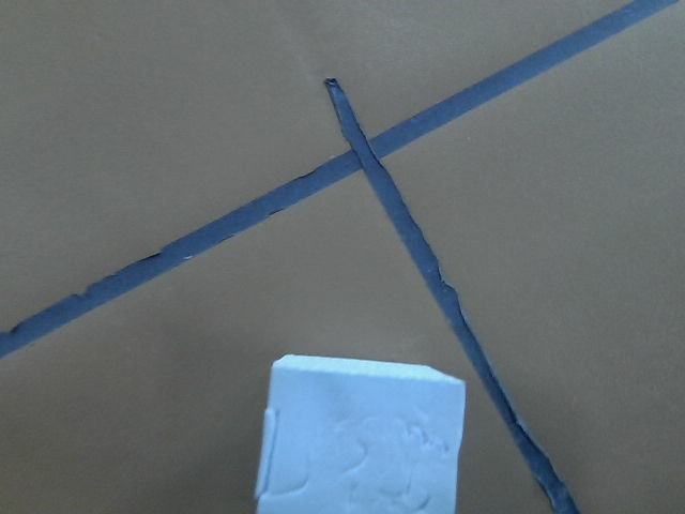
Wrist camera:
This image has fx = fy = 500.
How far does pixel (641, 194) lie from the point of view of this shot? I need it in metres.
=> 0.223 metres
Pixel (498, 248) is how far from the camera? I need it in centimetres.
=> 21.8 centimetres
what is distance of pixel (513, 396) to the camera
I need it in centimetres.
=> 21.0 centimetres
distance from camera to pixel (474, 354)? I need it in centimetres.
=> 21.2 centimetres
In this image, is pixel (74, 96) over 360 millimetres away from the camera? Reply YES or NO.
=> NO
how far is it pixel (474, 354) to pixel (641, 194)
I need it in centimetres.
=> 10.6 centimetres
